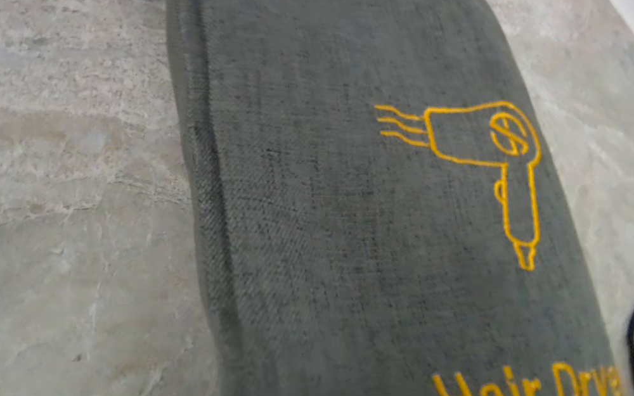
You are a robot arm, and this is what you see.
Input: What depth does the camera see point (40, 192) at (metres)? Reply in plain English.
Output: About 0.140m.
Input: The grey pouch @ (369, 194): more than 0.4m from the lens or not? Reply YES or NO.
Output: NO
Input: please estimate depth for point (90, 377)
Measure in metres. Reply in plain English.
Output: Close to 0.133m.
Input: Taking 0.06m as the threshold, is point (196, 326) beyond it from the camera? Reply YES or NO.
Output: YES
Input: What's the distance to point (147, 87) from the camera position (metres)? Reply in plain English.
Output: It's about 0.166m away.
Input: Find the distance between point (250, 82) and the camera. Measure in metres. Reply in plain English.
Output: It's about 0.150m away.
Input: What depth does the camera see point (196, 110) at (metres)? Reply in plain English.
Output: 0.136m or so.
Input: What depth does the camera see point (223, 110) at (metres)? Reply in plain English.
Output: Its depth is about 0.139m.
